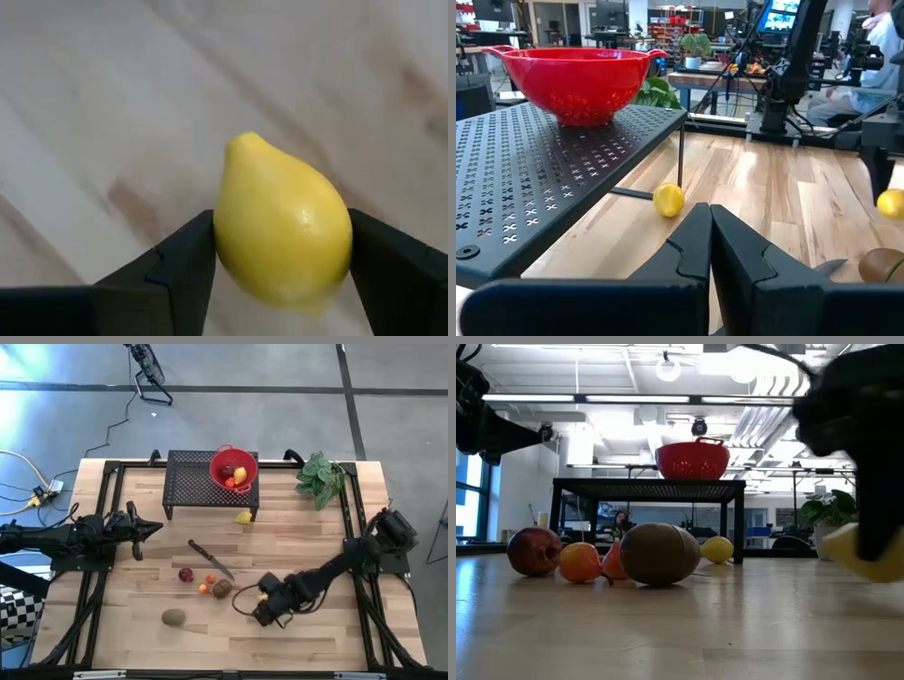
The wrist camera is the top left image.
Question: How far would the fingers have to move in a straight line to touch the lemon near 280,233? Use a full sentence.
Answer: Measured from the fingertips, the lemon near 280,233 is 26 mm away.

